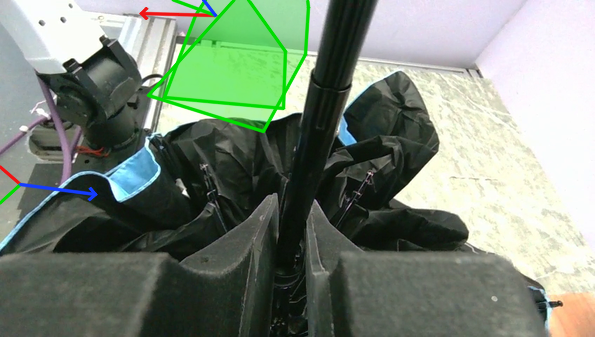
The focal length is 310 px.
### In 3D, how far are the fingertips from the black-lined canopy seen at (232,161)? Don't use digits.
One hundred thirty-three millimetres.

